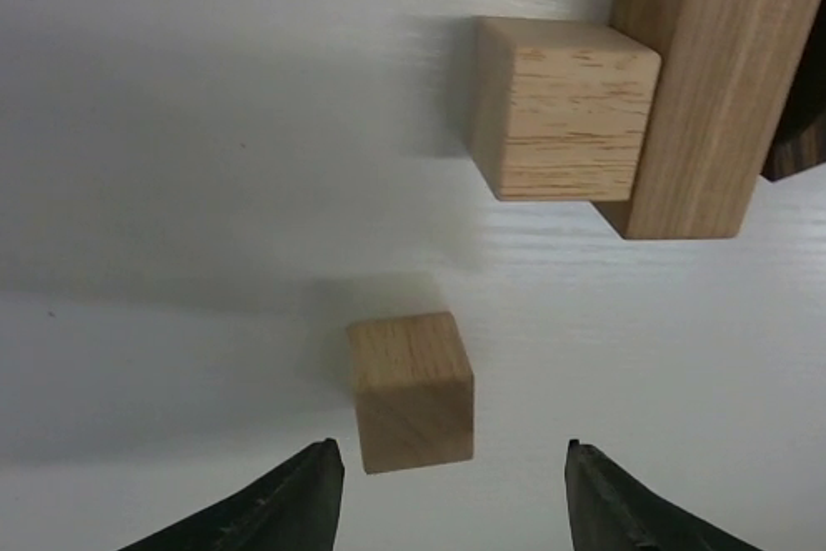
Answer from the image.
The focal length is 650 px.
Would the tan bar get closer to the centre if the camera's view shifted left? No
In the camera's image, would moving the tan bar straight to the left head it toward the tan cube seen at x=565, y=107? Yes
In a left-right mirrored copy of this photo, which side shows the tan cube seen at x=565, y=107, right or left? Left
